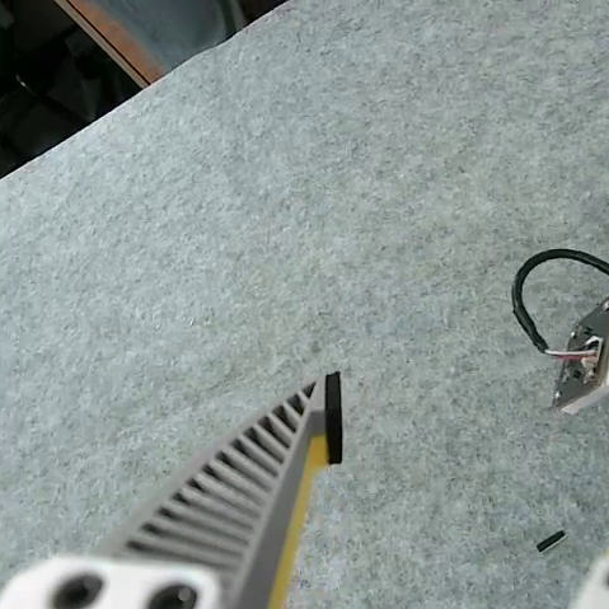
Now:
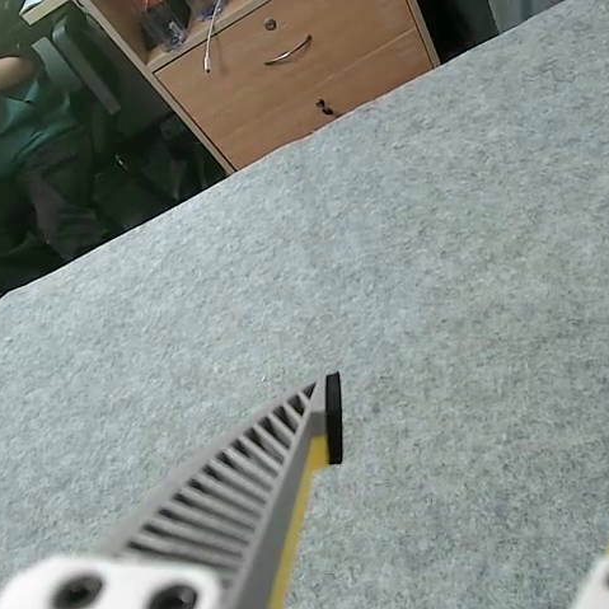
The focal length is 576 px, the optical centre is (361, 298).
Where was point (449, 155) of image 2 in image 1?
[381, 61]
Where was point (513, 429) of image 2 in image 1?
[461, 361]
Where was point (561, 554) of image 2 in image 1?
[515, 487]
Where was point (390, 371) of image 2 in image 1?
[329, 307]
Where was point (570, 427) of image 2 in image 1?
[520, 355]
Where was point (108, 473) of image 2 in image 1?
[29, 436]
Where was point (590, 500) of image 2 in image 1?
[543, 429]
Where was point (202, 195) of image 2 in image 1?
[107, 117]
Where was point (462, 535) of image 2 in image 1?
[412, 476]
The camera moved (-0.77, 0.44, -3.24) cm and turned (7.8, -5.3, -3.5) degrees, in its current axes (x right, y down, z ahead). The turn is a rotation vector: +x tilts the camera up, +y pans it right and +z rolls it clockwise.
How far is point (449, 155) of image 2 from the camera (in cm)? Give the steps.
In image 1: (381, 61)
Lens distortion: small
Corrected for the turn = (381, 61) rotated by (-7.8, 5.3, 3.5) degrees = (444, 150)
Parallax in x = 444 − 449 = -5 px, too small to triangulate
Depth by eye ≈ 44.7 cm
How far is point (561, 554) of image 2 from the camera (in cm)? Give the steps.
In image 1: (515, 487)
Lens distortion: small
Corrected for the turn = (515, 487) rotated by (-7.8, 5.3, 3.5) degrees = (569, 598)
Parallax in y = 598 − 554 = 44 px
Pixels from centre = 598 − 298 = 300 px
Depth = (focal length × move down − pixels from centre × move ahead) / parallax = (576 × 0.44 − 300 × (-3.24)) / 44 = (253.44 − (-972)) / 44 = 1225.44 / 44 = 27.9 cm
